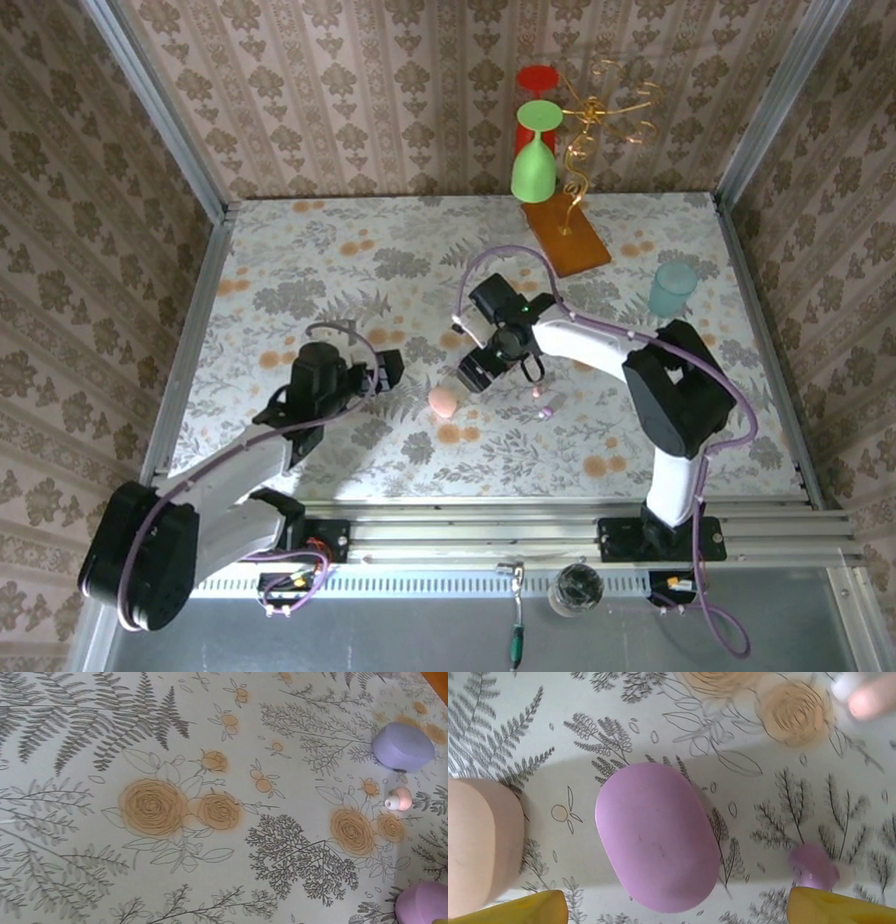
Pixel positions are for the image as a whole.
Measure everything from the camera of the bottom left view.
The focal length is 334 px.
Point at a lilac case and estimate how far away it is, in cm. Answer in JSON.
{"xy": [403, 746], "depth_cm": 29.3}
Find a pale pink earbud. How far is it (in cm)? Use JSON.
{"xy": [398, 799], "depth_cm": 28.0}
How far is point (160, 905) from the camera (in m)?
0.18
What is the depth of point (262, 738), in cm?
26.5
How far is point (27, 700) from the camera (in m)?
0.20
